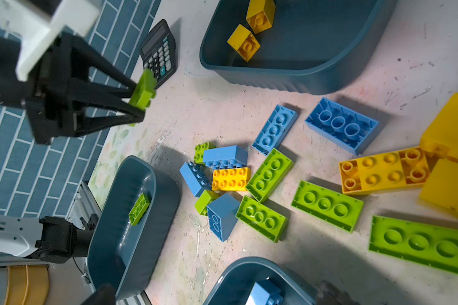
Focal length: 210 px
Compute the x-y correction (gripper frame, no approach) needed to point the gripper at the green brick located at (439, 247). 18.2 cm to the right; 3.4 cm down
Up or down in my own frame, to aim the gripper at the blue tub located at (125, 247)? Down
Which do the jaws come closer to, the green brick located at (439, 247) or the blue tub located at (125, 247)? The green brick
